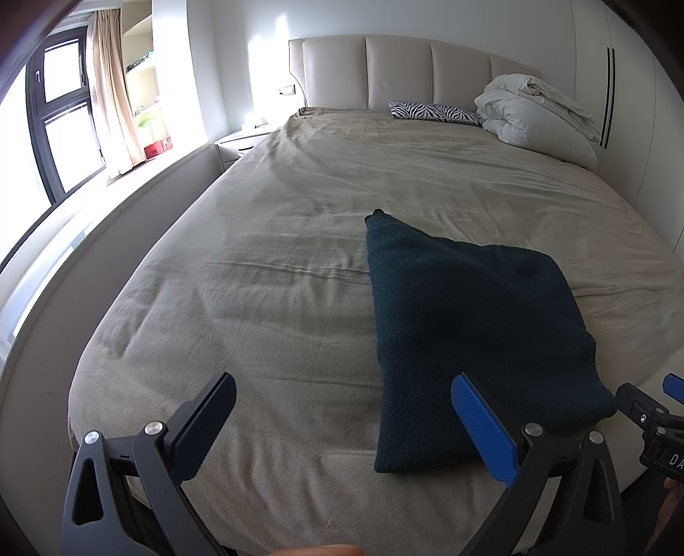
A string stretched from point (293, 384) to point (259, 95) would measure 2.29 meters.
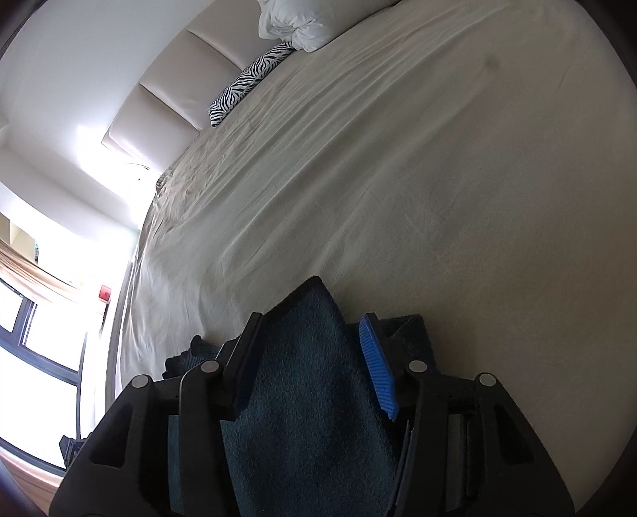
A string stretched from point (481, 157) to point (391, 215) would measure 0.07 meters.
